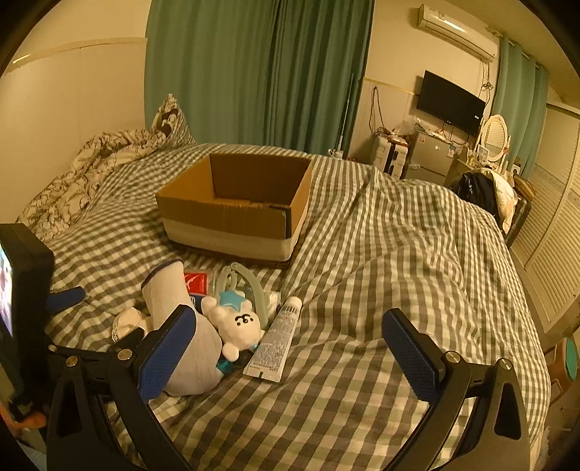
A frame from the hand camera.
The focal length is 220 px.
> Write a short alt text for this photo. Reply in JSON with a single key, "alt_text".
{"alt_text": "A robot gripper over a bed with a checked cover, an open cardboard box, a white plush toy and other small items."}
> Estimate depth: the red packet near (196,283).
24.3 cm.
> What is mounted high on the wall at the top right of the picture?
a white air conditioner
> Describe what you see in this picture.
Black gripper parts with blue pads reach over a bed with a checked cover, where an open brown box sits behind a small group of items including a white plush toy, in a bedroom with green curtains and a wall-mounted screen.
